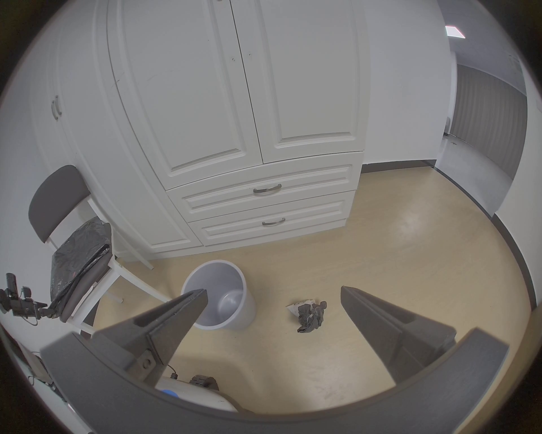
The surface at (246, 131) is how far from the camera? Reply in plain English.
Estimated at 40.5 cm.
I want to know how far the surface at (151, 206) is from the camera. Reply in plain English.
Roughly 53.2 cm.
Based on this photo, what's the distance between the surface at (185, 223) and the surface at (259, 349)? Reply in plain English.
Somewhere around 62.0 cm.
From where this photo was taken, how far away is the surface at (193, 96)? Reply in plain English.
Depth: 30.6 cm.
What's the range from the camera to the surface at (202, 344)? Reply in plain English.
About 45.7 cm.
what depth is the surface at (328, 175) at
Reply in plain English.
Maybe 53.6 cm.
45 cm: is the surface at (185, 223) farther than that from the camera?
Yes.
Estimate the distance between the camera and the surface at (259, 349). Reply in plain English.
Estimated at 43.7 cm.
